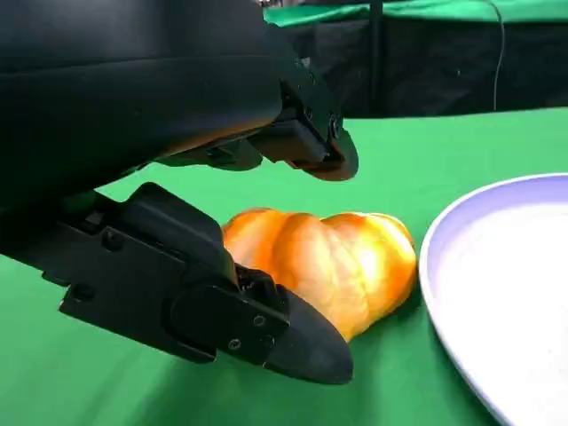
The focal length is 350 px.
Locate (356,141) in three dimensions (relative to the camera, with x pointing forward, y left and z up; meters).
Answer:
(0.372, -0.072, 0.078)

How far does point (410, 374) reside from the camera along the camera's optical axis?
136 millimetres

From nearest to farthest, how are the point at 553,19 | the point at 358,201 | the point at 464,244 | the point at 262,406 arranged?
the point at 262,406 → the point at 464,244 → the point at 358,201 → the point at 553,19

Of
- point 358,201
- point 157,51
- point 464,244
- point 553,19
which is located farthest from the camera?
point 553,19

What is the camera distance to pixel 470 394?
0.417ft

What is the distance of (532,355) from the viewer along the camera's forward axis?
13.3 centimetres

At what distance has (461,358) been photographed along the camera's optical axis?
0.365 feet

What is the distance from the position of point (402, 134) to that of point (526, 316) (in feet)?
0.850

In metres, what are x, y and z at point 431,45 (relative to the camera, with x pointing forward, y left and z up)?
(0.681, -0.281, 0.333)

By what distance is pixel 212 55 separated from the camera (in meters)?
0.073

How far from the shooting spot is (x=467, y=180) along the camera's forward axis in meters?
0.266

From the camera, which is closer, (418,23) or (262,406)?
(262,406)

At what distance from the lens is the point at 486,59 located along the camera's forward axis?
2.186ft

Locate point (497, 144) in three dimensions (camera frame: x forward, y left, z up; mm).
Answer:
(319, -192, 65)

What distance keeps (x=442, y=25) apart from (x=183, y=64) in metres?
0.748

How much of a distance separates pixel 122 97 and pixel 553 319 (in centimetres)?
17.7

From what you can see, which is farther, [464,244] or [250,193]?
[250,193]

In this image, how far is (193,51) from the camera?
0.069 meters

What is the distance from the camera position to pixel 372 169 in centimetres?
30.7

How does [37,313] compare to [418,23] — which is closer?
[37,313]

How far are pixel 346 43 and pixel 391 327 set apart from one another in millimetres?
707

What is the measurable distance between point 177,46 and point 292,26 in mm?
789

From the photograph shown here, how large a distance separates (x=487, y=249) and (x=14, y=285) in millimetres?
288
